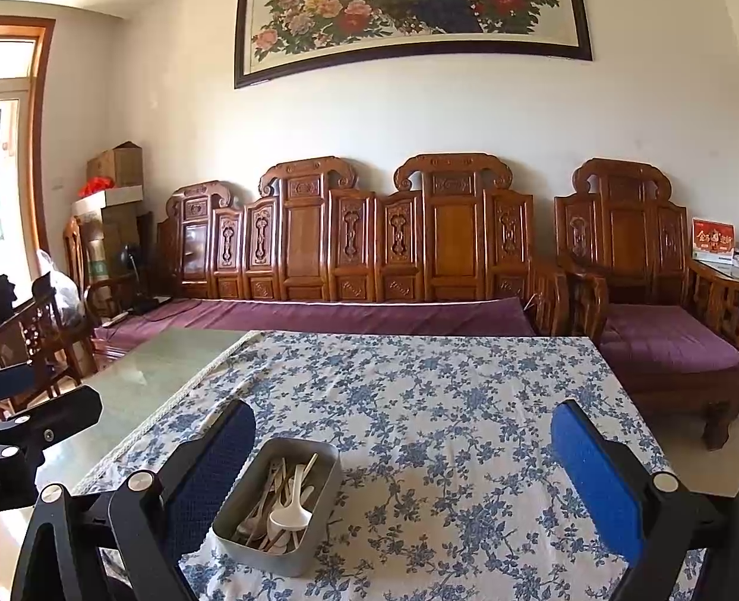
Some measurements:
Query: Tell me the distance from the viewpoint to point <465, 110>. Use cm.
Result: 144.6 cm from the camera.
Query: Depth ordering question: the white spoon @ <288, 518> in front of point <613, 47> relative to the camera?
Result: Yes.
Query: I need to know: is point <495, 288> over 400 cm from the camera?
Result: No.
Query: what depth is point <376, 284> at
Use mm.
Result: I'd estimate 1646 mm.
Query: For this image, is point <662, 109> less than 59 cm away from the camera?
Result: No.
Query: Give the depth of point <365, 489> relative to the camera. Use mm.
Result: About 482 mm from the camera.
